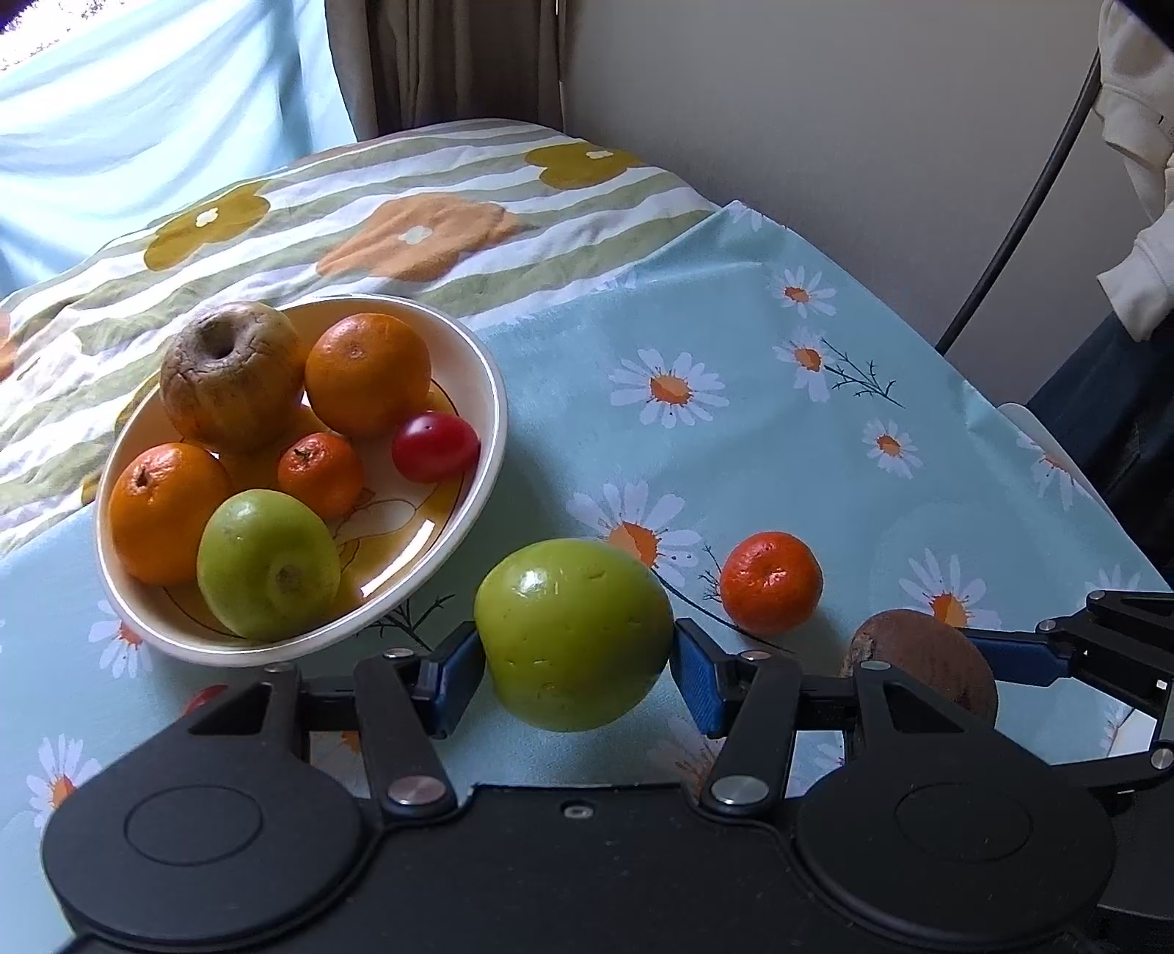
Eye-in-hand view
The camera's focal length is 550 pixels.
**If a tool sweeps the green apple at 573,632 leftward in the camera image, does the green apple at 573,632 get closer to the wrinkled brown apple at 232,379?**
yes

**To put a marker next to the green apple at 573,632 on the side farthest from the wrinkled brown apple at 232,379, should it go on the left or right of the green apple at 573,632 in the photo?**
right

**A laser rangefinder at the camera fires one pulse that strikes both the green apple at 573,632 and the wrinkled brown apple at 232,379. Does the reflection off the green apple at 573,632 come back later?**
no

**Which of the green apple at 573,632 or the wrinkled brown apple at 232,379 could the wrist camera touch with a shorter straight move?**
the green apple

